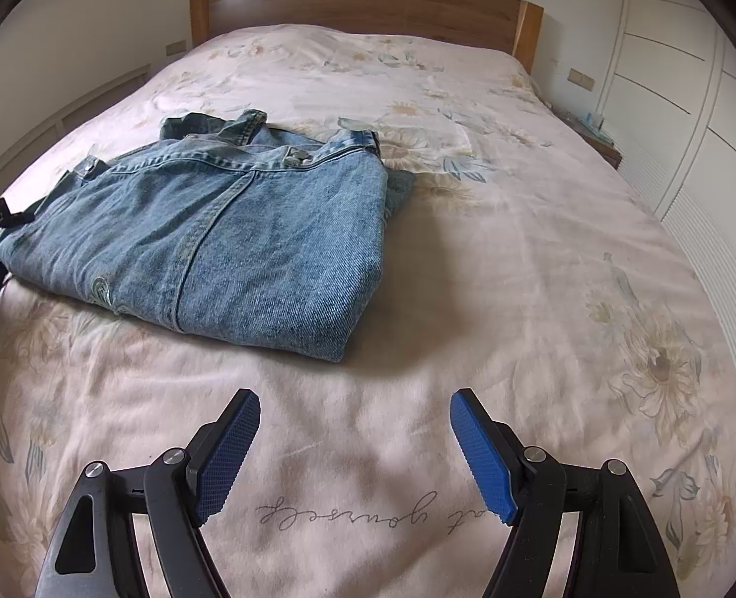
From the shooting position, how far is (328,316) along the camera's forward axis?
0.144 metres

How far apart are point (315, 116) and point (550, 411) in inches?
17.65

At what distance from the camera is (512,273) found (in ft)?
0.679

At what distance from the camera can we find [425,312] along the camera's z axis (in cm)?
18.1

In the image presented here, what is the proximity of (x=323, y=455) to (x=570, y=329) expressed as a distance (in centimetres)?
17.7

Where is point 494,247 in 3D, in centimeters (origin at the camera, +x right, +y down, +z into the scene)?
(9.8, -4.1, 22.4)

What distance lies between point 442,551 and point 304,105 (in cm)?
55.9

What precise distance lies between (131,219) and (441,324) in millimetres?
261

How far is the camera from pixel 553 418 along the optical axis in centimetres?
13.9

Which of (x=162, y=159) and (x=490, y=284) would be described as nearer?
(x=490, y=284)

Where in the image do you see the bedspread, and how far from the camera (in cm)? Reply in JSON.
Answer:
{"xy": [464, 279], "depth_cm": 20.0}

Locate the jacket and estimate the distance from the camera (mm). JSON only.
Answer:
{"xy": [205, 229], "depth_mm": 182}

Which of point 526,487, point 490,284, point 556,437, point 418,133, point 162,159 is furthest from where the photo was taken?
point 418,133

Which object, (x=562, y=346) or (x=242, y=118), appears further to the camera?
(x=242, y=118)

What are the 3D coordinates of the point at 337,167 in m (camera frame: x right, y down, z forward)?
(-0.025, -0.110, 0.240)

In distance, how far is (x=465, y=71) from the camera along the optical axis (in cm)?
77.9

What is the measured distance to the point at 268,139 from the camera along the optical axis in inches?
12.18

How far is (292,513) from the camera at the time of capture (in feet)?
0.354

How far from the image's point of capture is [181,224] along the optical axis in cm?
18.5
